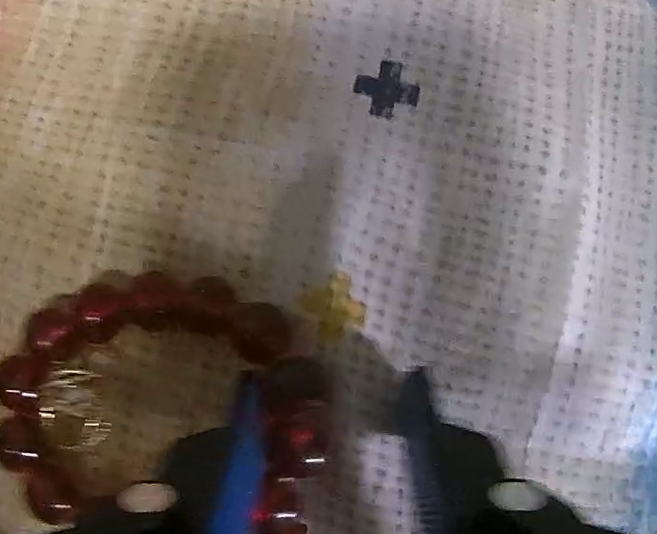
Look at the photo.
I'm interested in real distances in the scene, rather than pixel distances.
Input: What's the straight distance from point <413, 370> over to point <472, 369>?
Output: 14 mm
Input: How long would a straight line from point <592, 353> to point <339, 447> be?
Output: 62 mm
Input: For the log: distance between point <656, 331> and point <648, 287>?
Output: 11 mm
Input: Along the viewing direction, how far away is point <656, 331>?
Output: 127 mm
